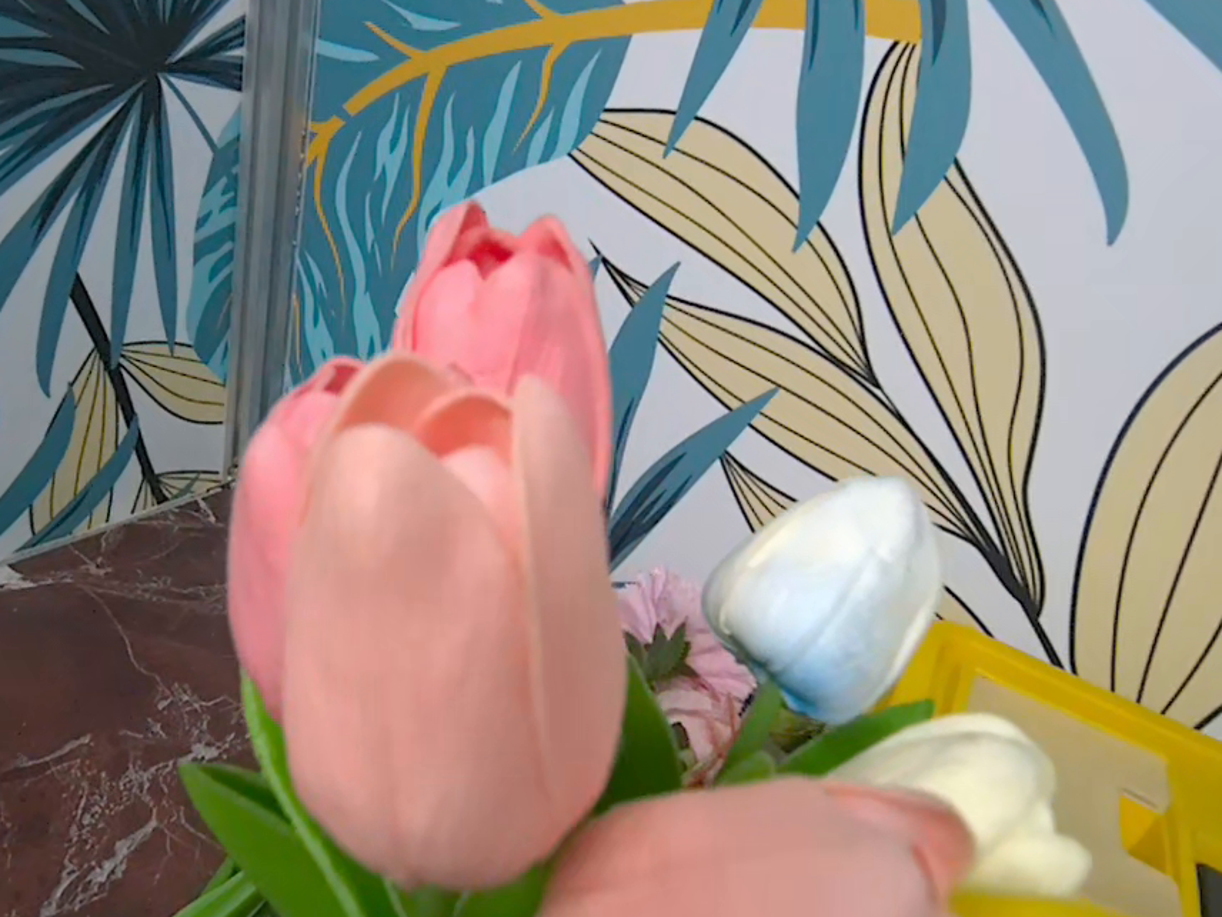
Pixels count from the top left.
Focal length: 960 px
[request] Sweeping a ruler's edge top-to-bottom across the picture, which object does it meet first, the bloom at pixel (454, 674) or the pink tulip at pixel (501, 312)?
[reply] the pink tulip
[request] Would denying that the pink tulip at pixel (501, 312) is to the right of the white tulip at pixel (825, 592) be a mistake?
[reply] no
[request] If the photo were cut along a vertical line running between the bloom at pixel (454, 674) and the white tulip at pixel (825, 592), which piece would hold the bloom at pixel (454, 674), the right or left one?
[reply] left
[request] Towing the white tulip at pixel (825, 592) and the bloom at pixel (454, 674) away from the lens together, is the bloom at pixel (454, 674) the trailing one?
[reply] yes
